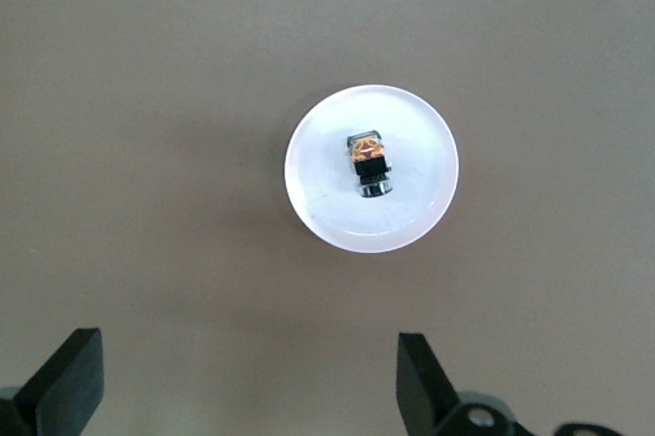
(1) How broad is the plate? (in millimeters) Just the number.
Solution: 187
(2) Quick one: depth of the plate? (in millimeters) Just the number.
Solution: 570
